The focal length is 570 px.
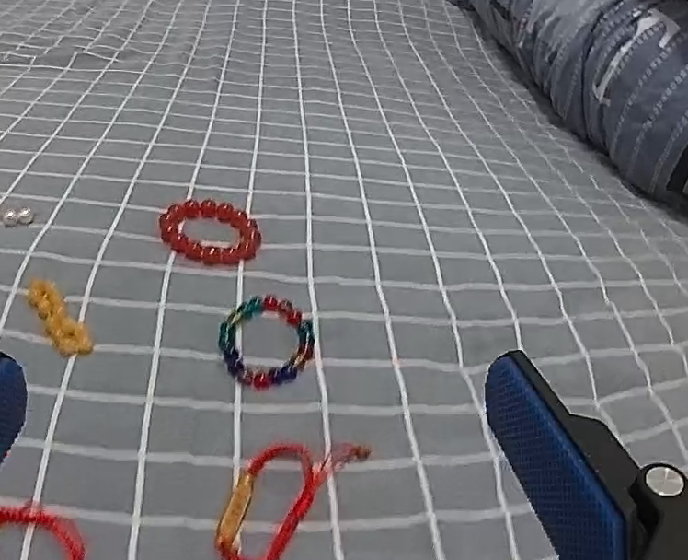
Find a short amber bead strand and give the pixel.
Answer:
(60, 317)

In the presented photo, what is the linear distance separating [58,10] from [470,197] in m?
0.71

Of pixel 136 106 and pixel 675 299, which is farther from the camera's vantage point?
pixel 136 106

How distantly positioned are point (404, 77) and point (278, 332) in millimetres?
535

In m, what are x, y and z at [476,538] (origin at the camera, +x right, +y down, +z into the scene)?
(0.073, 0.136, 0.271)

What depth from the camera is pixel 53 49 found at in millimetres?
633

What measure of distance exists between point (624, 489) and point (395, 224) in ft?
1.32

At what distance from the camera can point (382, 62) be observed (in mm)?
798

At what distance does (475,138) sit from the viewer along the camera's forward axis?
0.66m

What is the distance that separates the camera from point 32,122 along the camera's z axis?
1.602 ft

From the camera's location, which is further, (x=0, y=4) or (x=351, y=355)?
(x=0, y=4)

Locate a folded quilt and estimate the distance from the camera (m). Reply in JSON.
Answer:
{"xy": [662, 64], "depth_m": 0.537}

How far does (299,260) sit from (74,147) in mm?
243

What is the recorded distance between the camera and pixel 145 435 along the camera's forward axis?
0.906 ft

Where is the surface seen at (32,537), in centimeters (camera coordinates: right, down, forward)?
(-13.6, 12.4, 21.3)

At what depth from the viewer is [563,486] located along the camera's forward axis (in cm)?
8.7

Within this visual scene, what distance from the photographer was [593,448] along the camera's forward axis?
86 mm

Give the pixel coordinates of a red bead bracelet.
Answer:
(209, 231)

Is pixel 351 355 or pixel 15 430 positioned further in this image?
pixel 351 355

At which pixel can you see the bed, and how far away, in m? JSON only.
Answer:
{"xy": [432, 156], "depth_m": 0.592}

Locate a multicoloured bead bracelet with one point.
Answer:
[269,342]

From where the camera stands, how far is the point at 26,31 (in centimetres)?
66.8
